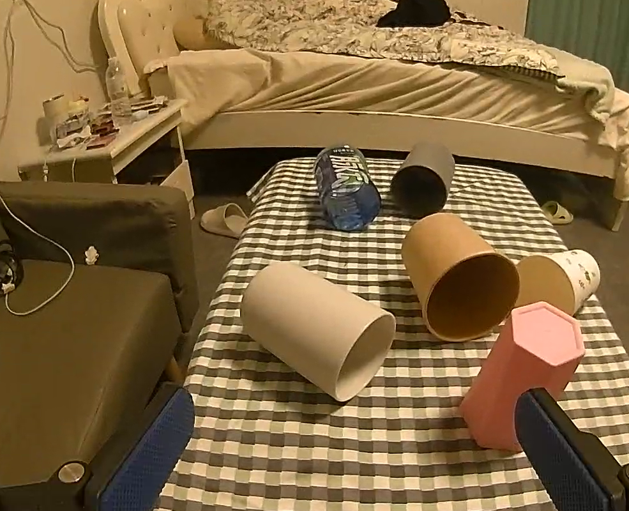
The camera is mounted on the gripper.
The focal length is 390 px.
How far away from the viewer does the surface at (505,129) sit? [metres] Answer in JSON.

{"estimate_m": 1.209}

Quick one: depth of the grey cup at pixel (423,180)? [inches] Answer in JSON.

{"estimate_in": 17.8}

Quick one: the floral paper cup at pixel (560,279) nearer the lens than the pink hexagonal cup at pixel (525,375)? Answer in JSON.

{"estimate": false}

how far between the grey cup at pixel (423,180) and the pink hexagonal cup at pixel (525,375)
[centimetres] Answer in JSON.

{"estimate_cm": 30.5}

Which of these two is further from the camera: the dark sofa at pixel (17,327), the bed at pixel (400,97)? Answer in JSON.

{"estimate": "bed"}

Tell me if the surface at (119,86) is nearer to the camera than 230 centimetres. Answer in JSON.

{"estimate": true}

